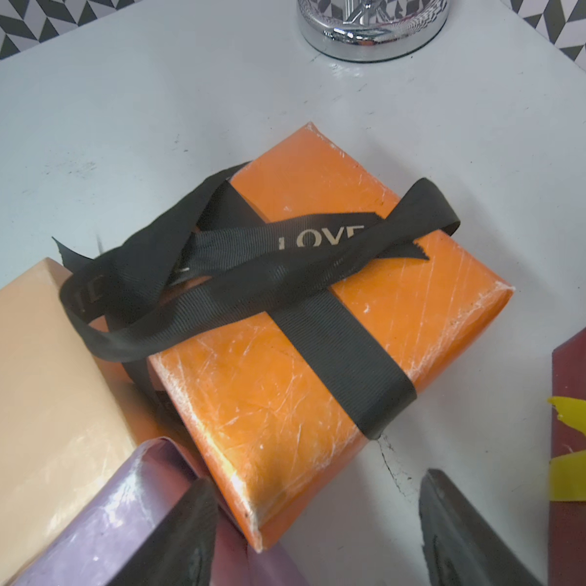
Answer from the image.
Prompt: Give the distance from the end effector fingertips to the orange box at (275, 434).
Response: 24 mm.

